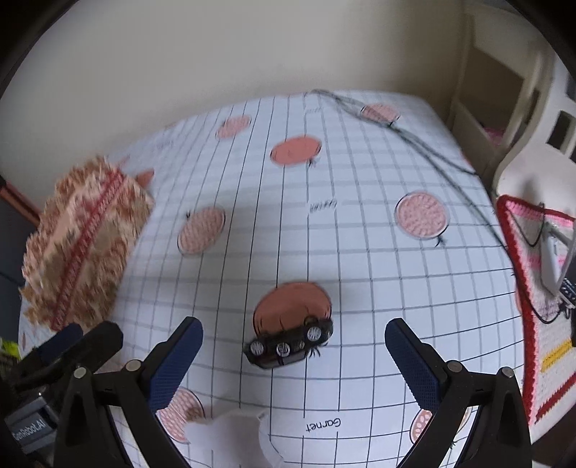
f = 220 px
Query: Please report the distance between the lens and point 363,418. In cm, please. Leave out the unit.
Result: 12.6
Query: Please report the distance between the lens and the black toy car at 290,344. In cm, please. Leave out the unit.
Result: 15.5
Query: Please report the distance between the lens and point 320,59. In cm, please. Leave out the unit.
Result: 31.3
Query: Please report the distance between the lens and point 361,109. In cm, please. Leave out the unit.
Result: 28.9
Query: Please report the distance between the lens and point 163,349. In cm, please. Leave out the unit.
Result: 7.2
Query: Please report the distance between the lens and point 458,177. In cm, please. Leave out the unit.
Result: 20.2
